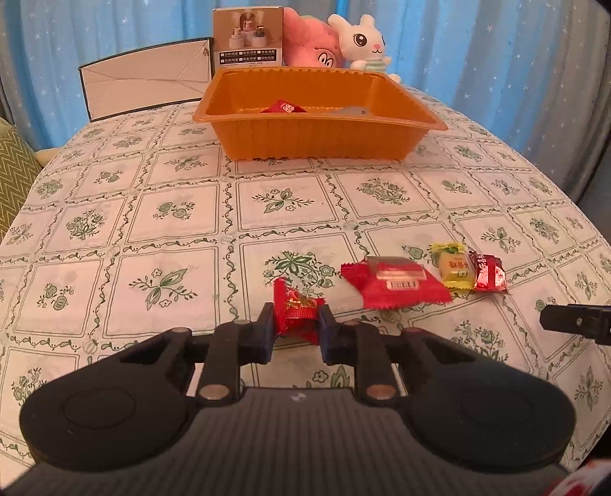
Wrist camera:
Between the point at 302,232 and the yellow candy seen at 453,265, the nearer to the camera turns out to be the yellow candy seen at 453,265.
The camera depth at the small red candy seen at 297,310 is 14 cm.
The camera depth at the table seen at 183,214 is 24 cm.
Between the yellow candy seen at 453,265 and the small red candy seen at 297,310, the distance is 13 cm.
In this photo, of the big red packet seen at 395,281 and the dark red candy seen at 489,273, the more distant one is the dark red candy.
